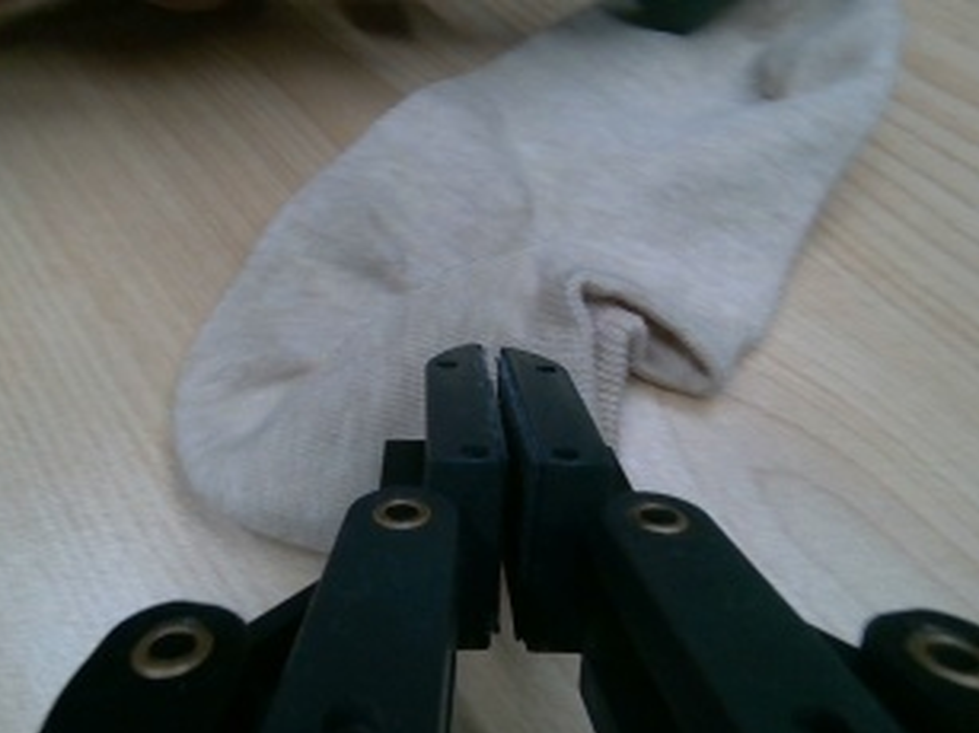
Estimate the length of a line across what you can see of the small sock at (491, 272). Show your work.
Real size ≈ 14.8 cm
Opposite edges: (176, 415), (885, 95)
Apparent size = √((885 − 176)² + (415 − 95)²) = 778 px
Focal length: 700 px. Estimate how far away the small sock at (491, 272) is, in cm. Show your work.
Depth = focal length × real size ÷ apparent size = 700 × 14.8 ÷ 778 = 13.3 cm
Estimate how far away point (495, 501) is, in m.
0.07
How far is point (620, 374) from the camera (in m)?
0.10
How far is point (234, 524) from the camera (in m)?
0.10
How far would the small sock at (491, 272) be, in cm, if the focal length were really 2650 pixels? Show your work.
Depth = focal length × real size ÷ apparent size = 2650 × 14.8 ÷ 778 = 50.4 cm
